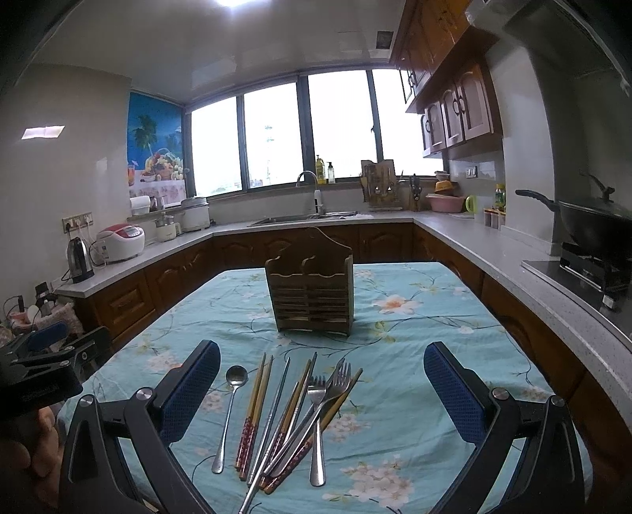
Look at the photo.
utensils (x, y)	[294, 415]
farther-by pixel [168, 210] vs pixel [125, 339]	0.8 m
